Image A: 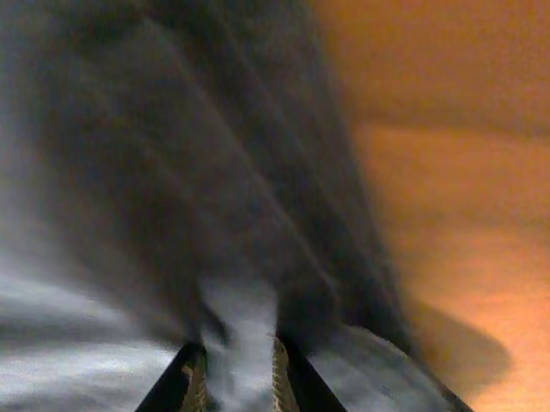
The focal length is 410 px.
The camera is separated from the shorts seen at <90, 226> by 8.3 cm.
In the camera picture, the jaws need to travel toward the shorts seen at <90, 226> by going up.
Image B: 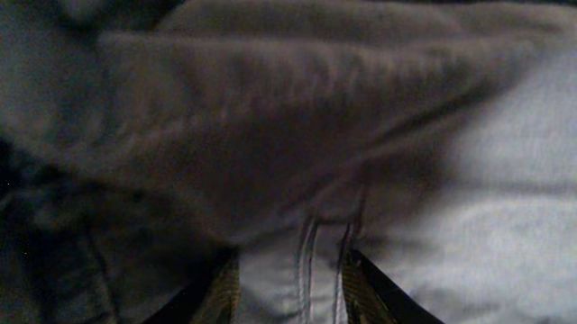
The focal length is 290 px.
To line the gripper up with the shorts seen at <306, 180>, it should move 0.6 cm to the right and 2.2 cm up.
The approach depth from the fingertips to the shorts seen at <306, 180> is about 1.7 cm.
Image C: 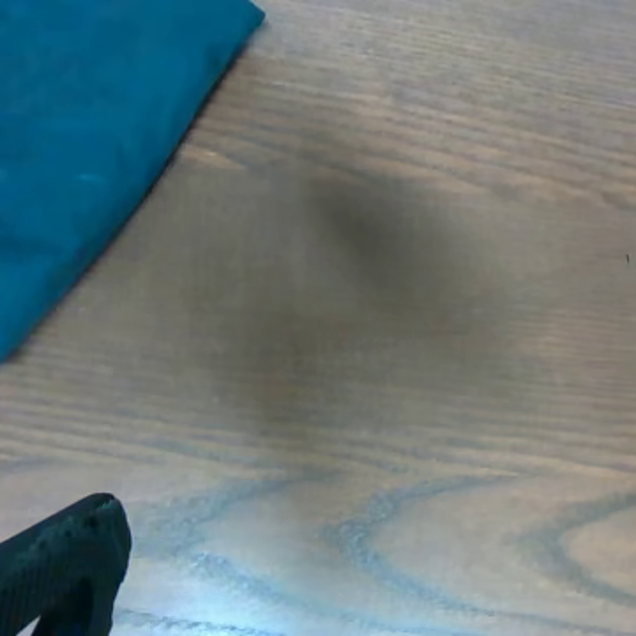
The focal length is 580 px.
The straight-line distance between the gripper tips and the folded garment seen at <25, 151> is 30.9 cm.
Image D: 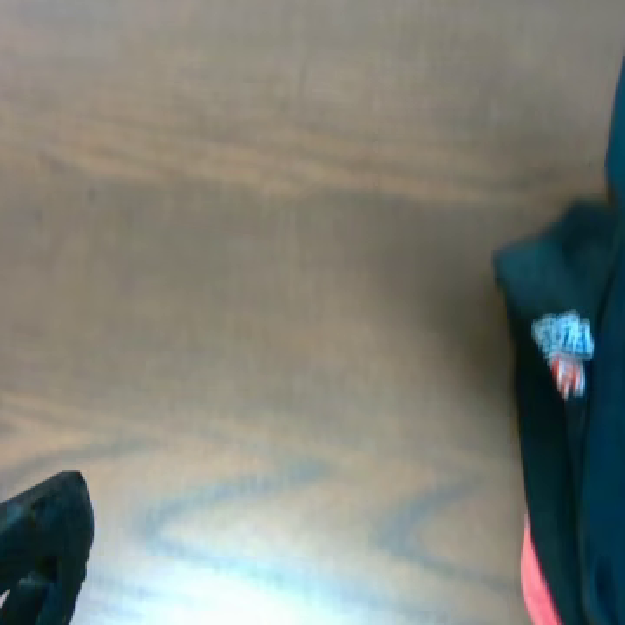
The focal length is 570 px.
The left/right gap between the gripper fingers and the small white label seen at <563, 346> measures 11.0 cm to the right.
